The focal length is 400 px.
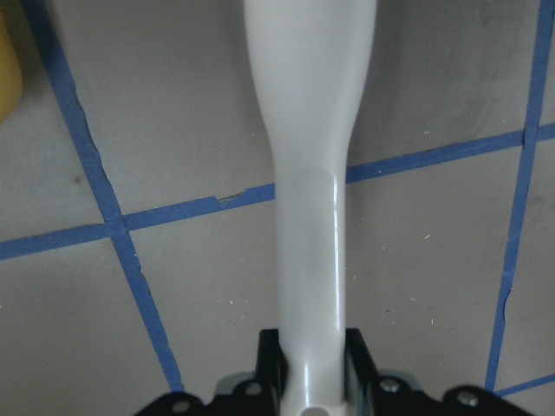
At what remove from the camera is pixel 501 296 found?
0.298 metres

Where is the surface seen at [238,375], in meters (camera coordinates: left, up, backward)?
(0.012, -0.050, -0.120)

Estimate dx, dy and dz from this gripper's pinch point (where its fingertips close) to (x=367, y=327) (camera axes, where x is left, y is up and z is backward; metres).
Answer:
(-0.051, -0.026, -0.124)

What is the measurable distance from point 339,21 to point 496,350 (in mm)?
311

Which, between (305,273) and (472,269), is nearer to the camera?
(305,273)

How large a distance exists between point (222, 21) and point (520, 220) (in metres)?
0.226

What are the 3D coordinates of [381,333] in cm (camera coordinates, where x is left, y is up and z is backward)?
(-7.5, -8.9, -29.0)

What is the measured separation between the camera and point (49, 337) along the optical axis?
237 millimetres

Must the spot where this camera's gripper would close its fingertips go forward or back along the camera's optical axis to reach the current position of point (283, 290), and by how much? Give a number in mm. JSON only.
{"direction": "back", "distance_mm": 20}

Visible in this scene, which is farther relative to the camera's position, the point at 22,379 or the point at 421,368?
the point at 421,368

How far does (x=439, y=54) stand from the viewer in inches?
8.16

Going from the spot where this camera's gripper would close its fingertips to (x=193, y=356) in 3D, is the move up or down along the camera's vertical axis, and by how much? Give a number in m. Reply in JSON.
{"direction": "down", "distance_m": 0.039}

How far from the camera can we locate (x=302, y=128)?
127 mm

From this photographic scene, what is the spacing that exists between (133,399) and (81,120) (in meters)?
0.191

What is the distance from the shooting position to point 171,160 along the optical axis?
8.06 inches

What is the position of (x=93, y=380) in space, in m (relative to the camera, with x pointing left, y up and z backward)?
(0.119, -0.110, -0.258)

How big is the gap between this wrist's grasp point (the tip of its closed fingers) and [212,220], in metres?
0.096

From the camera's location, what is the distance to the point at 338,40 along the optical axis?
12.0 cm

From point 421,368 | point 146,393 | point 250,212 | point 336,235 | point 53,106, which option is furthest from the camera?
point 421,368

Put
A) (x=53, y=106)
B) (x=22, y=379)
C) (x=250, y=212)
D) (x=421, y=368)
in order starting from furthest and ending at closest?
(x=421, y=368) > (x=22, y=379) > (x=250, y=212) > (x=53, y=106)

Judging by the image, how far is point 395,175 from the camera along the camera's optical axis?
23.4 centimetres

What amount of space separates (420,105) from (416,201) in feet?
0.193

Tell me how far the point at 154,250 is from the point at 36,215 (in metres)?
0.061

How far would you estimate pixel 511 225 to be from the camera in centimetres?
26.9

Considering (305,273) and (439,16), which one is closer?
(305,273)

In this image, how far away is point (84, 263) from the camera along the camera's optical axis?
220 mm

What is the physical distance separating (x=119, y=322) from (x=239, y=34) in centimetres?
17.8
